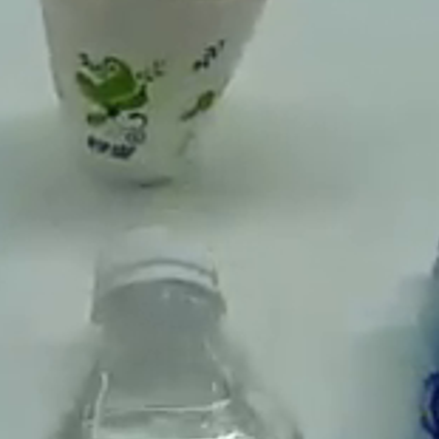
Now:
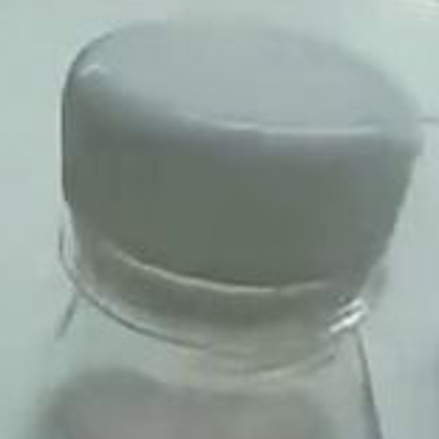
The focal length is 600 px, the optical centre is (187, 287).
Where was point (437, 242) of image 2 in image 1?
[410, 140]
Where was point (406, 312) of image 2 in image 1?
[352, 249]
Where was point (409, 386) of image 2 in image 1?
[340, 375]
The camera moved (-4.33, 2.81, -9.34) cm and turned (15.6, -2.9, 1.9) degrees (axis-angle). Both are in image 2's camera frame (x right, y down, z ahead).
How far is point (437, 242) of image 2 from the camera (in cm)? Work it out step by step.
Same point in image 1: (410, 140)
Lens distortion: too large to triangulate
Depth ≈ 35.4 cm
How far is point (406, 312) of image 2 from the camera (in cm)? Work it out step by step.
Same point in image 1: (352, 249)
Lens distortion: too large to triangulate
Depth ≈ 29.9 cm
